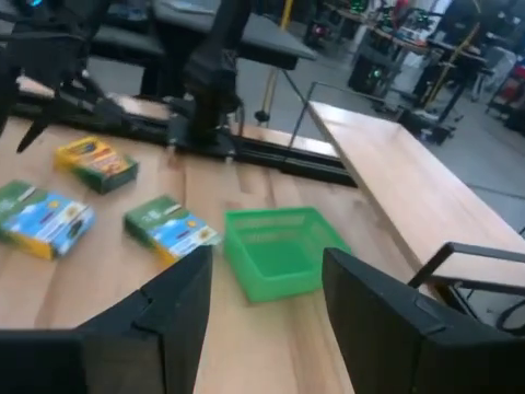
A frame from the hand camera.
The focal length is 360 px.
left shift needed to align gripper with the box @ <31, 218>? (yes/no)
yes
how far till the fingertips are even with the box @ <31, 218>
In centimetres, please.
25.8
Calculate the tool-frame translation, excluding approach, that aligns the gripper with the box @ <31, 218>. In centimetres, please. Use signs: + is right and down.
(-24.2, 10.0)
